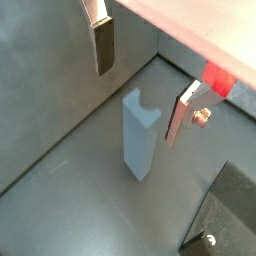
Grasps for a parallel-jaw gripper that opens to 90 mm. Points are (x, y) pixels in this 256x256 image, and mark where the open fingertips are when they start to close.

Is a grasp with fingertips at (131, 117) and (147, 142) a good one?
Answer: No

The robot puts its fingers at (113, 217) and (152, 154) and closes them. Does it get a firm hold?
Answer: No

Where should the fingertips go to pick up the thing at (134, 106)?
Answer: [[116, 116], [165, 146]]

